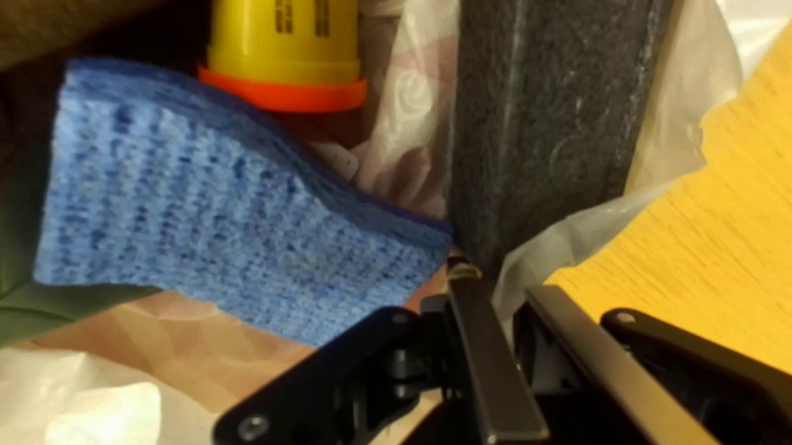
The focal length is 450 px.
Query: To slide the blue sponge away from the dark grey duster, which way should I push it, right or left, from the camera's view?
Result: Left.
Query: If the blue sponge drifted to the left in the image, would it gain clearance from the dark grey duster?
Result: Yes.
